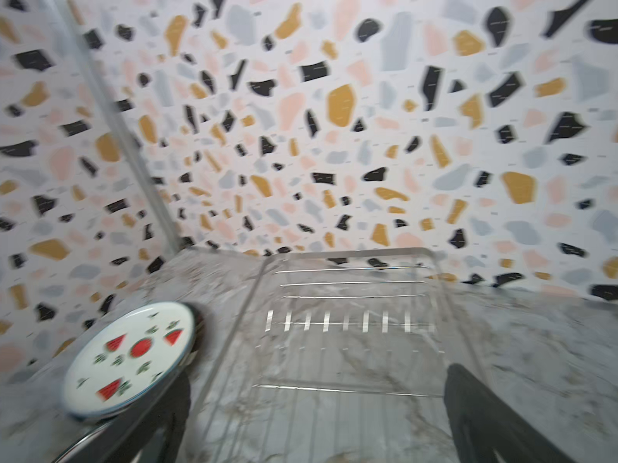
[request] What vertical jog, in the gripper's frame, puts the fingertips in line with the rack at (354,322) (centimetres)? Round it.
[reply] down 27
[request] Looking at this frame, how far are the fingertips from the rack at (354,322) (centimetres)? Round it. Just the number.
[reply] 41
